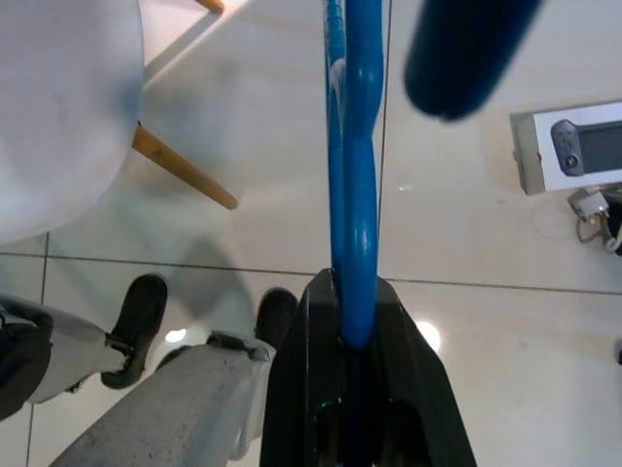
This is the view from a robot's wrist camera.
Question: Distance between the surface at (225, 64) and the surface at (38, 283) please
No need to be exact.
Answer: 49 centimetres or so.

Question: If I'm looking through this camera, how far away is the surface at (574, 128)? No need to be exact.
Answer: Estimated at 60 centimetres.

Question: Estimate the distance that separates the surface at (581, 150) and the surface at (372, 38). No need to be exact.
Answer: Straight line: 67 centimetres.

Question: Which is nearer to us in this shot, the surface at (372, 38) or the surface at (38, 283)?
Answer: It's the surface at (372, 38).

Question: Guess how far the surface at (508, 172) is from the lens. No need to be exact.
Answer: 64 centimetres or so.

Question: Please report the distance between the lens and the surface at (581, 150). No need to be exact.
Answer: The surface at (581, 150) sits about 60 centimetres away.

